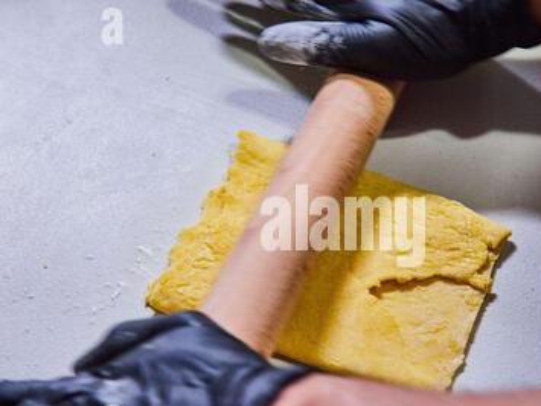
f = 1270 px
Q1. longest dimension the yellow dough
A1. Approximately 0.233 meters.

